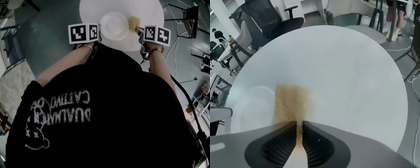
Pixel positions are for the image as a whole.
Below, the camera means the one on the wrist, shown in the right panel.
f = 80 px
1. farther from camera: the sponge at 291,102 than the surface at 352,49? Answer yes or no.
no
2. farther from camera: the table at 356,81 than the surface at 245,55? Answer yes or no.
no
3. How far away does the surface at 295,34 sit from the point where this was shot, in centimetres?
approx. 29.1 centimetres
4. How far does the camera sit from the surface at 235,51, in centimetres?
approx. 63.8 centimetres
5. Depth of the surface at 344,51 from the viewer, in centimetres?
approx. 21.6 centimetres
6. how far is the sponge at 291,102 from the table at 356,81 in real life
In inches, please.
approx. 5.5 inches
